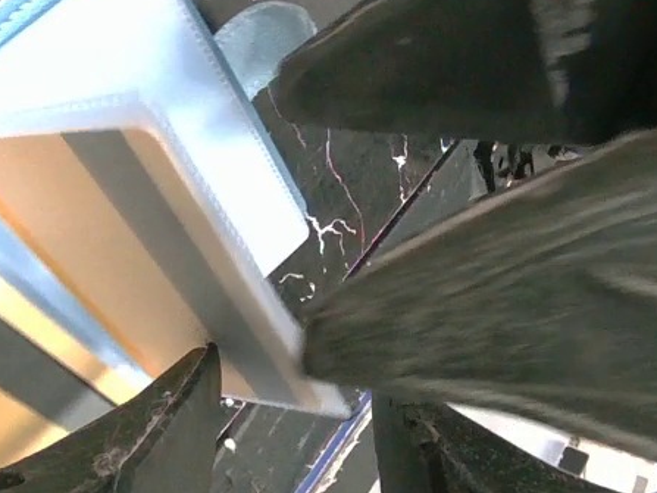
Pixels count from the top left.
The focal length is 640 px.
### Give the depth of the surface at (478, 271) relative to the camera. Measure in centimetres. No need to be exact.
7 cm

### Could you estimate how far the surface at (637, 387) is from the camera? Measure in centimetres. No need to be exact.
9 cm

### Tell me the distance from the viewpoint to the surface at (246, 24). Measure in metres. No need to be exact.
0.18 m

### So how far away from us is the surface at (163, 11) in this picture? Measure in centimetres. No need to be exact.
15 cm

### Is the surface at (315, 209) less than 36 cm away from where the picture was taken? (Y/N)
Y

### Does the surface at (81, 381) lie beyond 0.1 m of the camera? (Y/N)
Y

